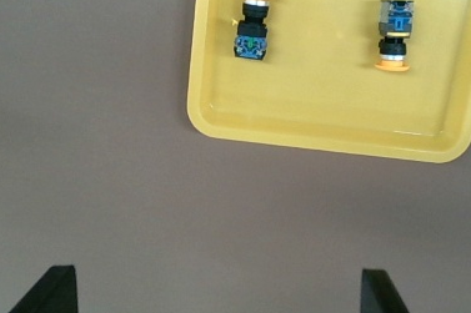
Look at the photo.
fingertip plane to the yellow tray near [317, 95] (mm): 418
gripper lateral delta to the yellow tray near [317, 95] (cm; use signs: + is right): 8.9
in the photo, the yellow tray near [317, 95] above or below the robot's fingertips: above
